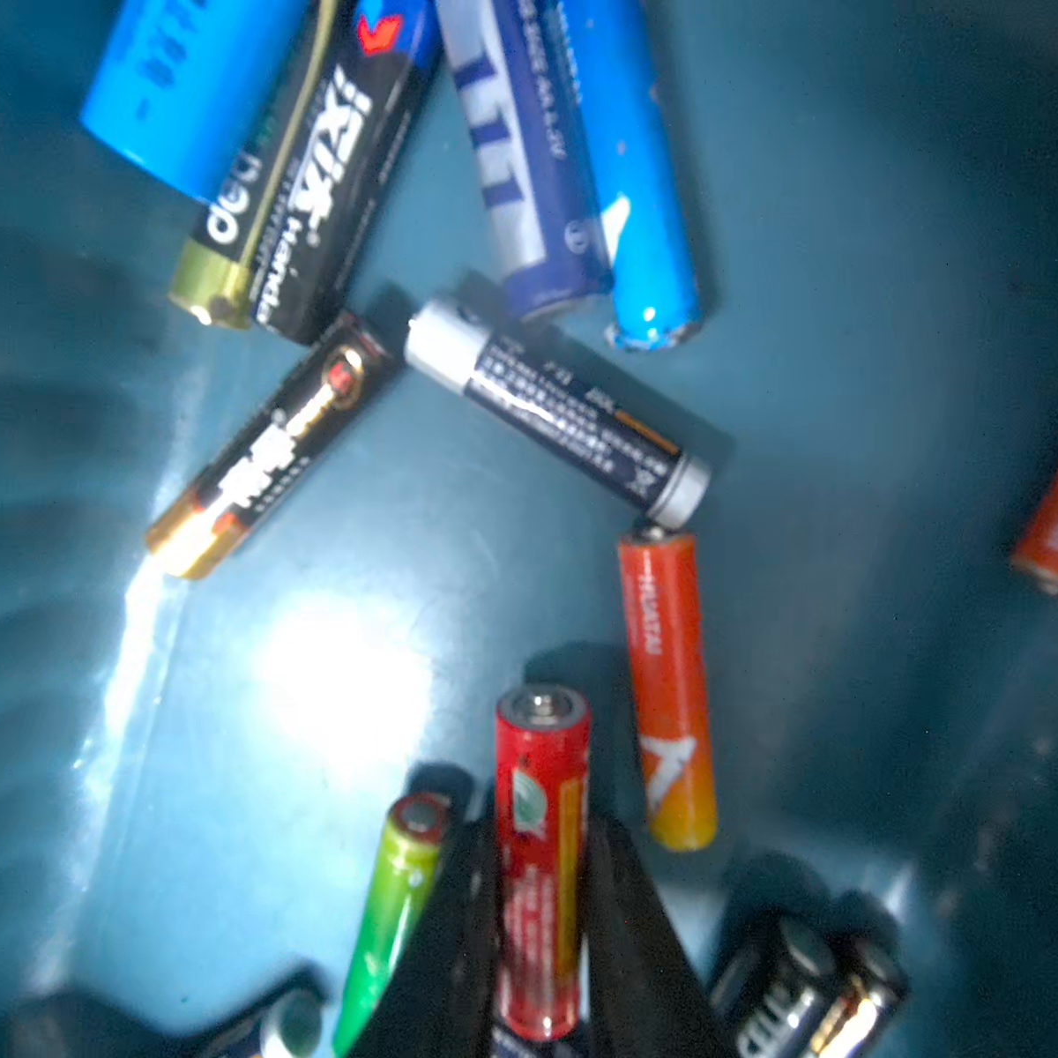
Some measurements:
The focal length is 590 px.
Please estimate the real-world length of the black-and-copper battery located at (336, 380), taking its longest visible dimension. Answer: Around 0.043 meters.
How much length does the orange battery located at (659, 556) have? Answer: Around 0.045 meters.
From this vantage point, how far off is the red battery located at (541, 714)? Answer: Around 0.078 meters.
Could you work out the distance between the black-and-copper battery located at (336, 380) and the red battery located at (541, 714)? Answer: Around 0.049 meters.
